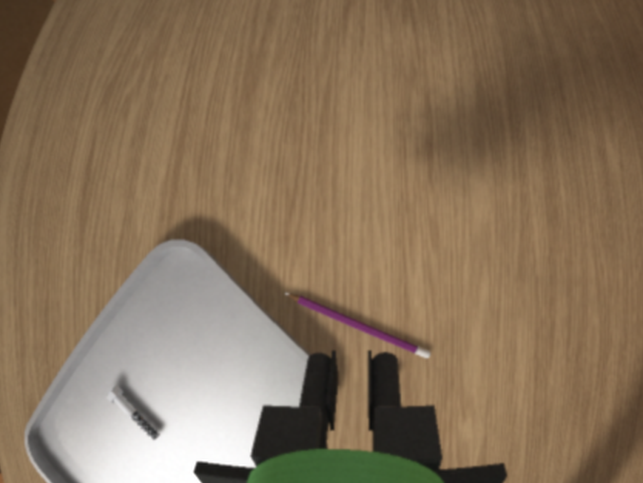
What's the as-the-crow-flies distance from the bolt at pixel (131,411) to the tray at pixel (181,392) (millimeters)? A string stretched from the bolt at pixel (131,411) to the tray at pixel (181,392) would measure 52 millimetres.
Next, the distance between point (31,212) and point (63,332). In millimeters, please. The 3D distance between point (31,212) and point (63,332) comes to 135 millimetres.
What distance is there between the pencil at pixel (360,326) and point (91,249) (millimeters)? The distance from the pencil at pixel (360,326) to point (91,249) is 265 millimetres.
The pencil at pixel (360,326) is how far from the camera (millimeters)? From the viewpoint of this photo, the pencil at pixel (360,326) is 300 millimetres away.
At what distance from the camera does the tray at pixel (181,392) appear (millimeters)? The photo places the tray at pixel (181,392) at a depth of 291 millimetres.
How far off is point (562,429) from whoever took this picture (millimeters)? In camera coordinates, point (562,429) has a depth of 292 millimetres.
